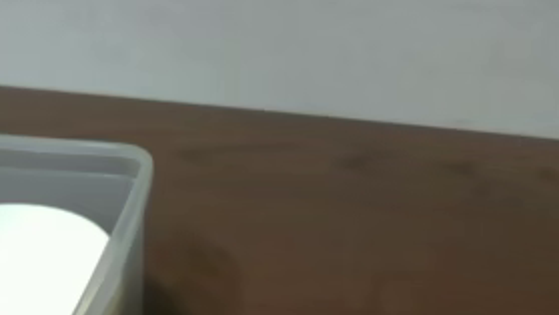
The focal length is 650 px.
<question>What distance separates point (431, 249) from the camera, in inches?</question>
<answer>Approximately 17.0 in.</answer>
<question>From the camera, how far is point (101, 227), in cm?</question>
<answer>Estimated at 30.9 cm.</answer>
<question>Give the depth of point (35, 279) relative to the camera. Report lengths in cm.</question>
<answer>Depth: 31.0 cm.</answer>
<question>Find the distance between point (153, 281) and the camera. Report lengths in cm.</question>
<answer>39.0 cm.</answer>
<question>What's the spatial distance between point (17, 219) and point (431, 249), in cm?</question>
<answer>It comes to 25.7 cm.</answer>
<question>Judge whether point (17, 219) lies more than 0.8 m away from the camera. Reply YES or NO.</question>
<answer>NO</answer>
